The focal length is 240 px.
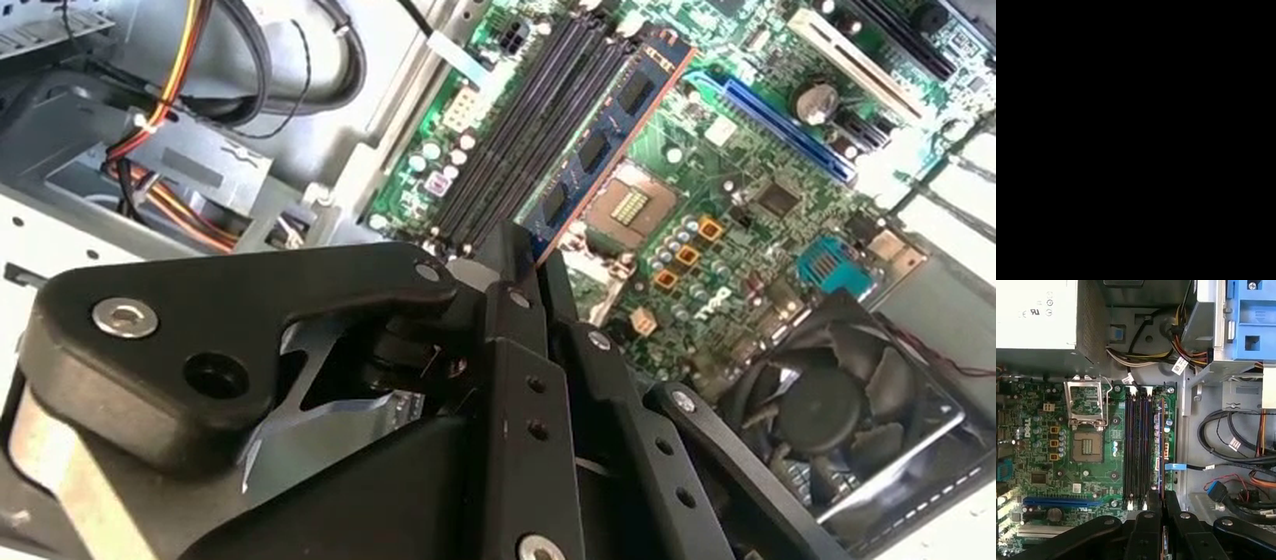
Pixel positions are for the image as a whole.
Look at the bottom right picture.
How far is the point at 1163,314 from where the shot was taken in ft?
1.087

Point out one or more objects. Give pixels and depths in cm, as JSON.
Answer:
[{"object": "blue plastic bracket", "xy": [1259, 315], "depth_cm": 17.4}]

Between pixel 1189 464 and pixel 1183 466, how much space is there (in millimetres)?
29

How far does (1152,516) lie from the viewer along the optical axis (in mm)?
111

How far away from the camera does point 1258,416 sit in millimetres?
324

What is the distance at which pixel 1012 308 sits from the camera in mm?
192

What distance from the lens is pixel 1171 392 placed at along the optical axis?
1.070 feet

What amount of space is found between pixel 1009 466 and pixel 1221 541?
31.6 cm

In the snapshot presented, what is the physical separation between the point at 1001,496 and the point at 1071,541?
307mm

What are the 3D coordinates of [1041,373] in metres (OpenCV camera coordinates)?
(-0.121, -0.059, 0.319)

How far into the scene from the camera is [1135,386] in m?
0.321

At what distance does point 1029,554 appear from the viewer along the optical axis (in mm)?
82

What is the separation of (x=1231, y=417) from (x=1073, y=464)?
0.219 meters

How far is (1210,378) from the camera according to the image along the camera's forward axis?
25.4 centimetres

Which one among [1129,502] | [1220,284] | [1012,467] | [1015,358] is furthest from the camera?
[1012,467]

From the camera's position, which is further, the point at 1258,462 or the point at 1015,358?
the point at 1258,462

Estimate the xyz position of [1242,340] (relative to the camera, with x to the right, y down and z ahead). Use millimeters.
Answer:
(76, -57, 171)
